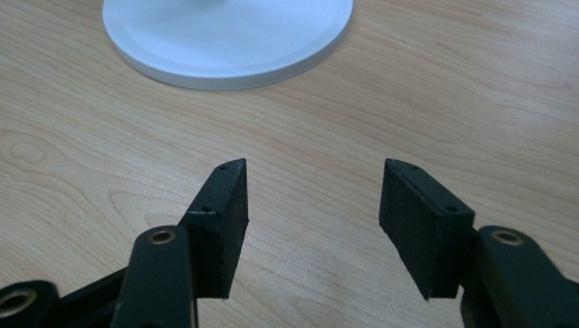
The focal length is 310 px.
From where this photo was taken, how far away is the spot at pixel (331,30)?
9.2 inches from the camera.
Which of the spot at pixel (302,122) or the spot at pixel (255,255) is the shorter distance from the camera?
The spot at pixel (255,255) is closer to the camera.
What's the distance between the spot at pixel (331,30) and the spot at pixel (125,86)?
Approximately 6.2 inches.
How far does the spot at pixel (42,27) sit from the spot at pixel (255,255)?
Just about 10.3 inches.
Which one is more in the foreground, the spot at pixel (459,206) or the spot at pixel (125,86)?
Should be the spot at pixel (459,206).
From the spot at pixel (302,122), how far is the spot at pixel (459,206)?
About 5.4 inches, straight-line.
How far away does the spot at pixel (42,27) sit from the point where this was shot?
I'd say 9.8 inches.
